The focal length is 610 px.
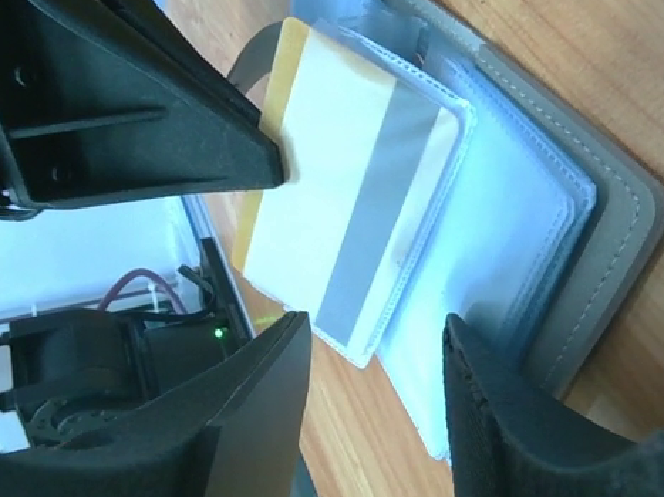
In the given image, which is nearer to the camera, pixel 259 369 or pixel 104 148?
pixel 259 369

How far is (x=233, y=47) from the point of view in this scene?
1.124 ft

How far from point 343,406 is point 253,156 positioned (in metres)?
0.15

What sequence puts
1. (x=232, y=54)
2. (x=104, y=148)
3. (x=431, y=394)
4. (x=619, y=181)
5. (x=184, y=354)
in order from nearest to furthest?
(x=619, y=181)
(x=431, y=394)
(x=104, y=148)
(x=232, y=54)
(x=184, y=354)

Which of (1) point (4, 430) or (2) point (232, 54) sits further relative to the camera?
(1) point (4, 430)

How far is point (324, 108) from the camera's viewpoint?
0.16 metres

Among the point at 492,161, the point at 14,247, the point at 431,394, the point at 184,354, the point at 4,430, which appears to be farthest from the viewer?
the point at 14,247

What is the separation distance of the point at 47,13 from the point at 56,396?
0.906 ft

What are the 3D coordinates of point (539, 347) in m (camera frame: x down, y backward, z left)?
(0.020, -0.122, -0.043)

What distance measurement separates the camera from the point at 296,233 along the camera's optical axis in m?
0.18

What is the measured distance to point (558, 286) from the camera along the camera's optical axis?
114 millimetres

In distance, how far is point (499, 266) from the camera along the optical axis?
0.424ft

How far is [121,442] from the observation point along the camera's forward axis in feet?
0.24

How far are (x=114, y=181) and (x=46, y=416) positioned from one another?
25.7 cm

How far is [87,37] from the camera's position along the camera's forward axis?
0.553 feet

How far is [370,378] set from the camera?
0.796ft

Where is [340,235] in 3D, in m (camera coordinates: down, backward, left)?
(-0.004, -0.168, -0.003)

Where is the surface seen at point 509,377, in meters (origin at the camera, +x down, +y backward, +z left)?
(0.021, -0.097, -0.029)

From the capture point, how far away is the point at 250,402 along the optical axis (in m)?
0.09

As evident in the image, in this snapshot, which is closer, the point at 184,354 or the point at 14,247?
the point at 184,354

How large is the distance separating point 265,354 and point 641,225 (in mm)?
69

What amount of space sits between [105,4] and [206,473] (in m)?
0.15

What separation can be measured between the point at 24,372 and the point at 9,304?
39.0 centimetres
